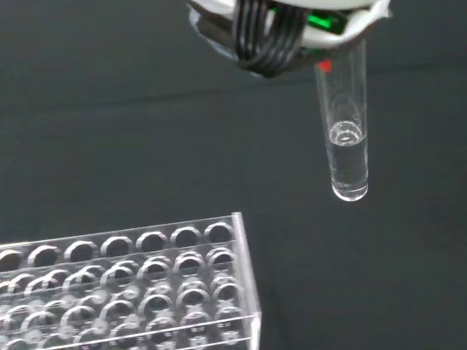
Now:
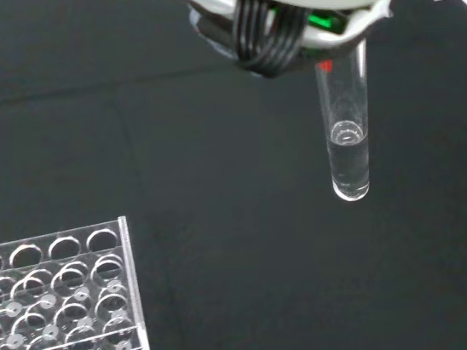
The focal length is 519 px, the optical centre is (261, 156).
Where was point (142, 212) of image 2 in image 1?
[253, 211]
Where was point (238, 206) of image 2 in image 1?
[344, 212]
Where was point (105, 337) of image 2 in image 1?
[217, 324]
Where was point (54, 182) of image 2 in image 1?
[173, 177]
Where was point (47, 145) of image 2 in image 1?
[167, 143]
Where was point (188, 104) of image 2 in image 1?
[296, 111]
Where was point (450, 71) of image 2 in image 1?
out of view
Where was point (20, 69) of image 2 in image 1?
[144, 72]
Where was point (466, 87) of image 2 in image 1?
out of view
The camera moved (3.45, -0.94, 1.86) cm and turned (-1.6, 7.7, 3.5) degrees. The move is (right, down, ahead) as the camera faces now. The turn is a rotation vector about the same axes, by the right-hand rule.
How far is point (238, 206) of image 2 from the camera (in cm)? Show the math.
Same point in image 1: (344, 212)
Lens distortion: small
Without the rotation = (344, 212) rotated by (1.6, -7.7, -3.5) degrees = (276, 194)
Parallax in x = 276 - 238 = 38 px
Pixels from centre = 276 - 261 = 15 px
Depth = (focal length × move right - pixels from centre × move ahead) / parallax = (519 × 3.45 - 15 × 1.86) / 38 = (1790.55 - 27.9) / 38 = 1762.65 / 38 = 46.4 cm
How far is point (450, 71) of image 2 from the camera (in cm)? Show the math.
Same point in image 1: out of view, so can't triangulate
Depth by eye ≈ 62.1 cm
